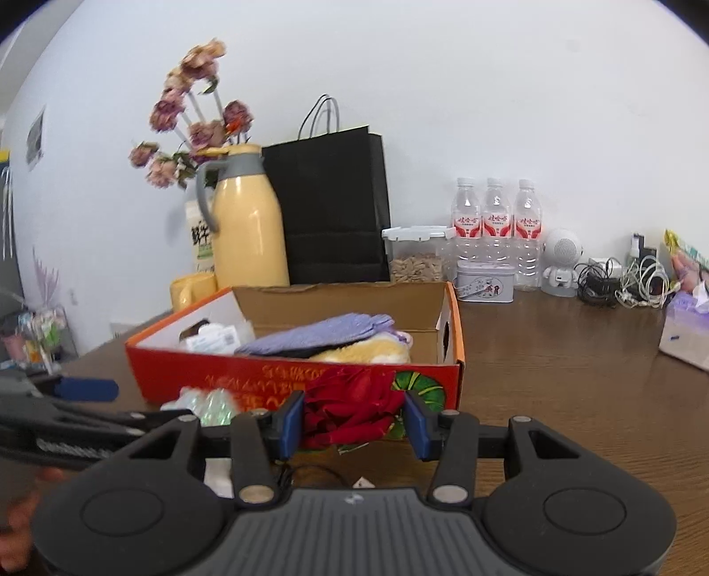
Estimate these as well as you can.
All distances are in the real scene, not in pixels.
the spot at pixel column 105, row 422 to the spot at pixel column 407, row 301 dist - 380 millimetres
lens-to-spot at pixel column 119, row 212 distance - 953 millimetres
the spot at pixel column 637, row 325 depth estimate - 398 millimetres
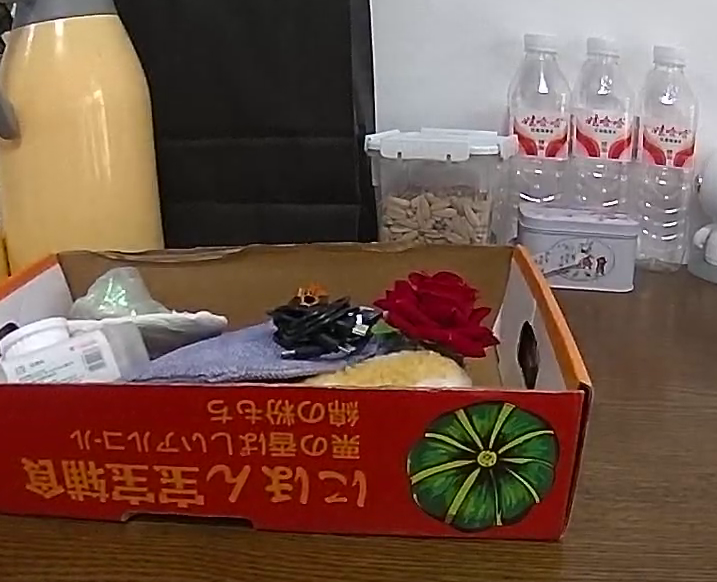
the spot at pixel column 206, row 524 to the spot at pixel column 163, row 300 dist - 240 millimetres
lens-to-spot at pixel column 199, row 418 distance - 285 millimetres
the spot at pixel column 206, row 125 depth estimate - 687 millimetres
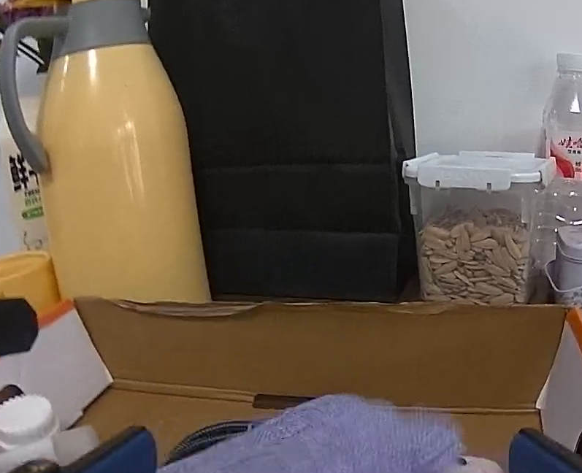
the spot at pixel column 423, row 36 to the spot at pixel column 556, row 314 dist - 365 millimetres
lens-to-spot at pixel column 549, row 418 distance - 260 millimetres
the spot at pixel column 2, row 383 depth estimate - 285 millimetres
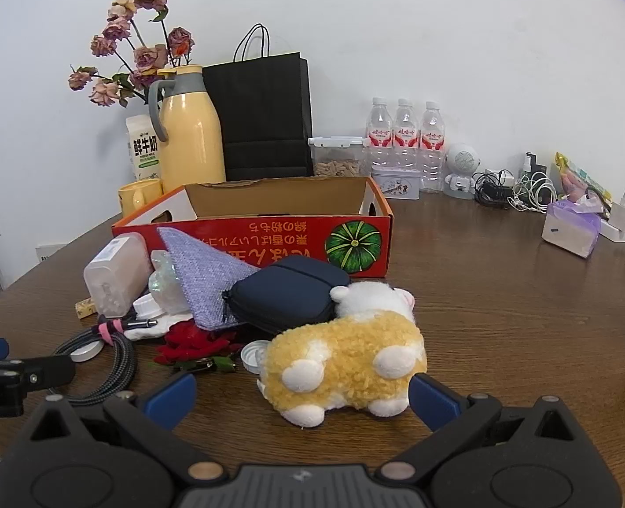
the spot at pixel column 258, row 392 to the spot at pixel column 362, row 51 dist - 782 millimetres
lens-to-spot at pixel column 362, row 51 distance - 690 millimetres
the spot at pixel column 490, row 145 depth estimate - 725 millimetres
